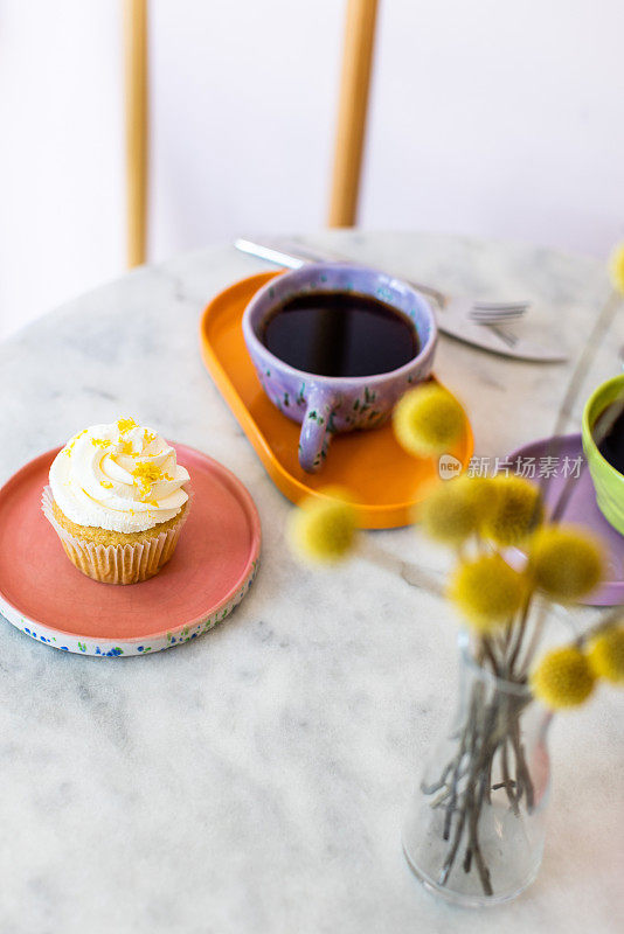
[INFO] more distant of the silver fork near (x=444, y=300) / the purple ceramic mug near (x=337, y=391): The silver fork
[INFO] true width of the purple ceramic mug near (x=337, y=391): 11.5 cm
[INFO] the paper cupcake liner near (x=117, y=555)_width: 6.1 cm
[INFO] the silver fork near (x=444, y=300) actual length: 19.7 cm
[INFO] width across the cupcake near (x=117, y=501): 7.3 cm
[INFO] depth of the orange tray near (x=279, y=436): 83.7 cm
